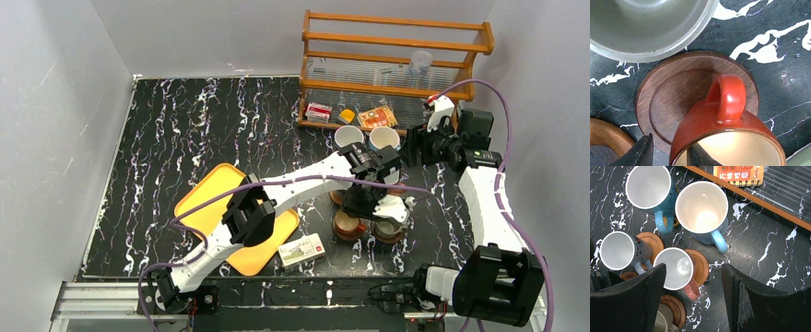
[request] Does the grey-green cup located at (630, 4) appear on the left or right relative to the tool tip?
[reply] left
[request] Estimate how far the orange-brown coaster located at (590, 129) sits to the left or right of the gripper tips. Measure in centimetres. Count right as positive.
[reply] -6.0
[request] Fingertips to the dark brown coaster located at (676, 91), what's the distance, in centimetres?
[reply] 3.7
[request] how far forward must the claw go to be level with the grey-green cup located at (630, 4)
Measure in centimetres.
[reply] 5.2
